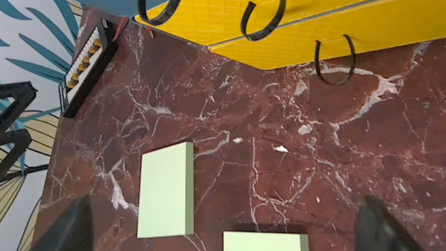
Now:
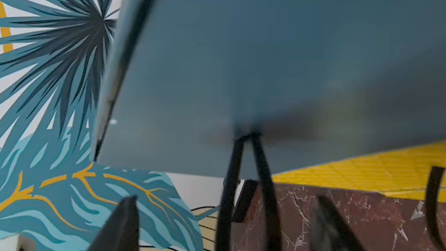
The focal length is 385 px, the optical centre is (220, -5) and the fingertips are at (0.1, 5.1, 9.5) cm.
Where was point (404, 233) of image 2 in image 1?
[212, 97]
